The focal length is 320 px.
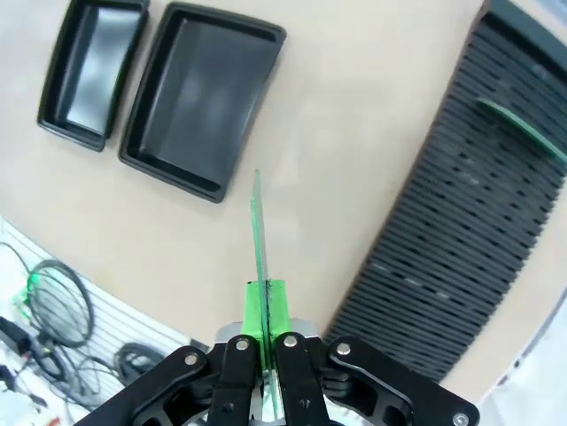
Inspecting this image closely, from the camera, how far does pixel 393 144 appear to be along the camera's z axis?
311 millimetres

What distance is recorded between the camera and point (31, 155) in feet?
1.246

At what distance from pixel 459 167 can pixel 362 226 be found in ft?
0.397

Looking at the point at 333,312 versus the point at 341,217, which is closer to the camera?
the point at 341,217

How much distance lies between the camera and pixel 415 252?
31.8 cm

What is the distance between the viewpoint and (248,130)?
323 mm

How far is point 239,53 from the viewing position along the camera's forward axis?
30.5cm

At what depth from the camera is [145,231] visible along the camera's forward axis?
380 mm

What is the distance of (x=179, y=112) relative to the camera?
33.2cm

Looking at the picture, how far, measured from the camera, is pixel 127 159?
0.329 metres

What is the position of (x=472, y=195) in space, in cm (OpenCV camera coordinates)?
(19.4, -2.6, 29.3)

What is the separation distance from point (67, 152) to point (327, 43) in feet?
1.194

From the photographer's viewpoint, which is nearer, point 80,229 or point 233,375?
point 233,375

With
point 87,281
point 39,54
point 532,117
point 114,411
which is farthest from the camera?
point 87,281

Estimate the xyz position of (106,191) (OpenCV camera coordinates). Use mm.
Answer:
(-233, -39, 374)

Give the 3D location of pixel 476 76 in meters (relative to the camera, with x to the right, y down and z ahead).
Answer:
(0.191, -0.143, 0.258)

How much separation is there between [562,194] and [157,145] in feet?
1.631

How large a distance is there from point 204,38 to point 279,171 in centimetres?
17.2

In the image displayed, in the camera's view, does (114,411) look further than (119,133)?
No

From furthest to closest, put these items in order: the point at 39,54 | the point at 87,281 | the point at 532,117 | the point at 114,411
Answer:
the point at 87,281 > the point at 39,54 > the point at 532,117 > the point at 114,411

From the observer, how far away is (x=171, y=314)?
16.13 inches

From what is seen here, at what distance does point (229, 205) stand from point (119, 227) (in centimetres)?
16.1

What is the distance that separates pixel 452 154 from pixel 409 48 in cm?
11.8
